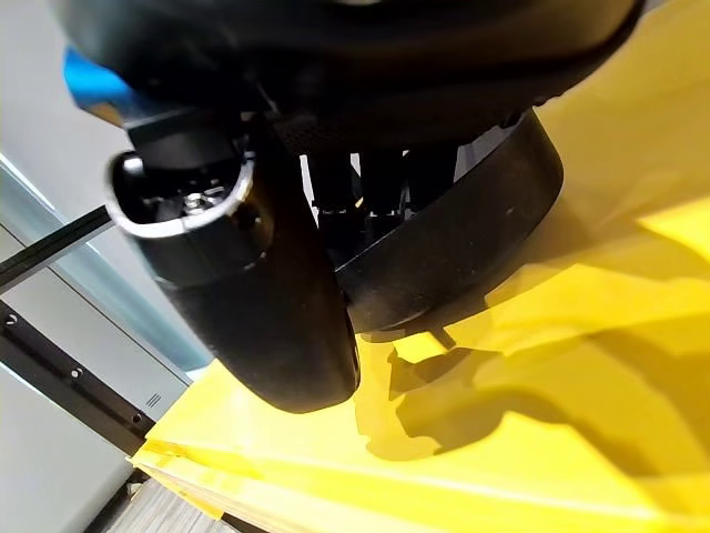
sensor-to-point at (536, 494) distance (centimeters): 9
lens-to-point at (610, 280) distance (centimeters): 13
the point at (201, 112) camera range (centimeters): 5
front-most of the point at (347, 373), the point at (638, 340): point at (347, 373)
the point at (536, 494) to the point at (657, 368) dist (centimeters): 5
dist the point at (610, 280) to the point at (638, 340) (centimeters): 3
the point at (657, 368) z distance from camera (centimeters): 10
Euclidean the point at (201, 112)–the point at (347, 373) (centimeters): 6
